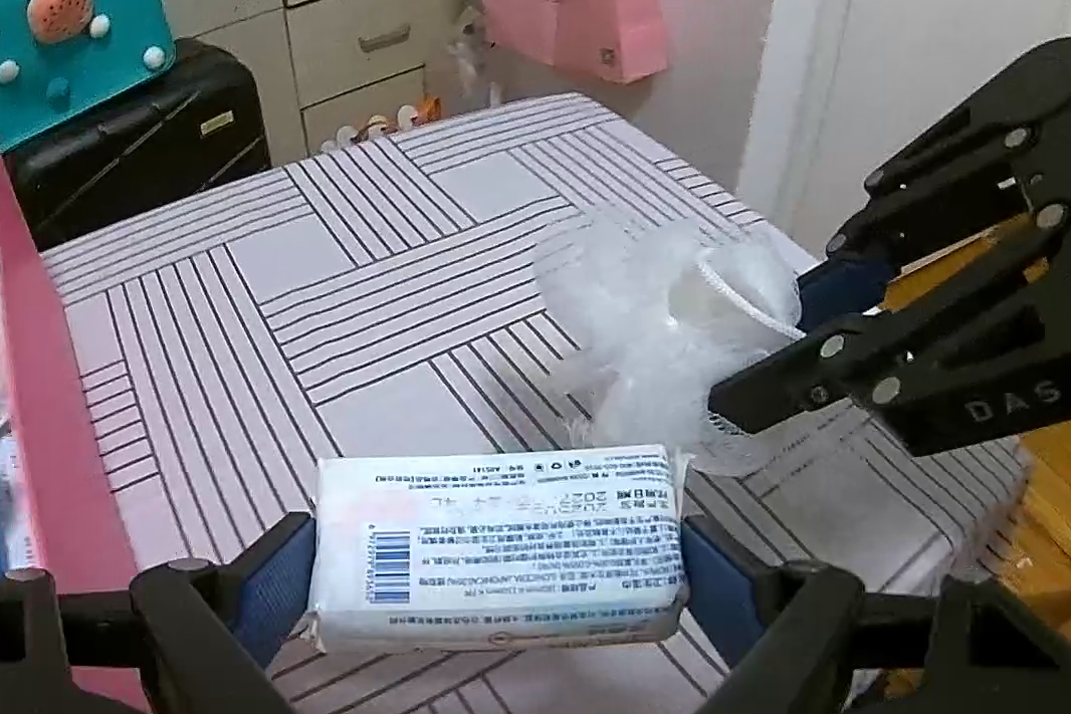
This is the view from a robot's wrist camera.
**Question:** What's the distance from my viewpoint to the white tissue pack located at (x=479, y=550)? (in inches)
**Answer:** 5.7 inches

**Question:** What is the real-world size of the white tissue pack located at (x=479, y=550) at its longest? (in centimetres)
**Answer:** 7.3 centimetres

